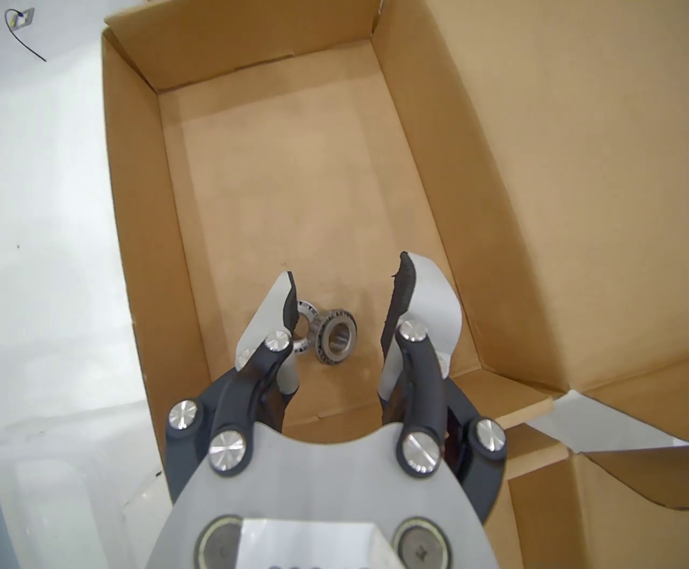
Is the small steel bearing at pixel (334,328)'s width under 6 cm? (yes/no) Yes
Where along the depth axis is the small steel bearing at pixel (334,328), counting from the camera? About 17.3 cm from the camera.
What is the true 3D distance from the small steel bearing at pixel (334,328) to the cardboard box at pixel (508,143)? I get 15.2 cm.
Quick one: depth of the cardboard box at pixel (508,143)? About 13.9 cm from the camera.
